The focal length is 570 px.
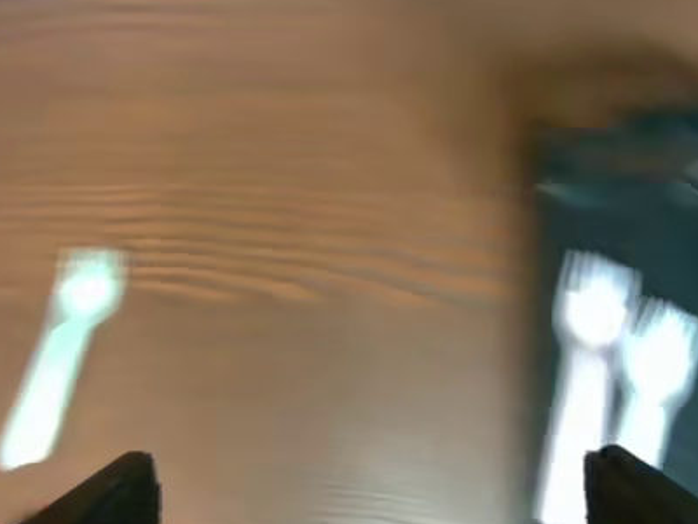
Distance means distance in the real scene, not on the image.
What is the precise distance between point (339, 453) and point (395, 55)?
0.263m

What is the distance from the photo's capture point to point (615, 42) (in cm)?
34.8

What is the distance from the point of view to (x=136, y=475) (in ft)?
0.290

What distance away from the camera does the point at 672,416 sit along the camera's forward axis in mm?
313

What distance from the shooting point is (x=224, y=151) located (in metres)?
0.400

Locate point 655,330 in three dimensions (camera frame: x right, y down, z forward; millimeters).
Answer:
(180, 40, 320)

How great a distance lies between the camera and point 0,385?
1.377ft

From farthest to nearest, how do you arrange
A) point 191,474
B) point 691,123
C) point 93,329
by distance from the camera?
1. point 93,329
2. point 191,474
3. point 691,123

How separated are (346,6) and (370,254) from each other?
172 millimetres

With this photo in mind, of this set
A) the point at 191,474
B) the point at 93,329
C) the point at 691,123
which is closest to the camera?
the point at 691,123

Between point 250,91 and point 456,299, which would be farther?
point 250,91

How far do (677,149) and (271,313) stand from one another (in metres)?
0.274

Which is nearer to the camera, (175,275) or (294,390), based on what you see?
(294,390)

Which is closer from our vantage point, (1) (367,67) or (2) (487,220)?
(2) (487,220)

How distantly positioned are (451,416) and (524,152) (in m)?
0.172

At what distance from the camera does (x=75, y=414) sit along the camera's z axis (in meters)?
0.403

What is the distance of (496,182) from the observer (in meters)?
0.355

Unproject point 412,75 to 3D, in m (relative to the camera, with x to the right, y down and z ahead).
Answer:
(0.043, -0.123, 0.375)

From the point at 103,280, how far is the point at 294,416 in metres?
0.167

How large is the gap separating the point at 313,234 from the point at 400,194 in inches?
2.49

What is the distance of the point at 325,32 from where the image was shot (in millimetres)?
393

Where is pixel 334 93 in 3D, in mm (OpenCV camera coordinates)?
(-9, -113, 387)

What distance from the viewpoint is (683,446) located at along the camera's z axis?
0.310 m
